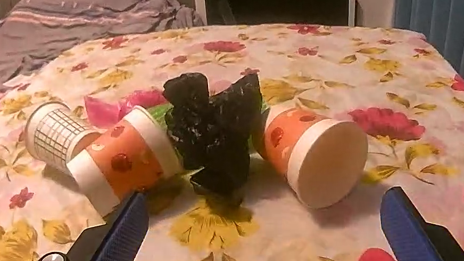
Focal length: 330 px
- the orange cup at (322, 154) z-depth: 0.229 m
- width of the orange cup at (322, 154): 0.086 m
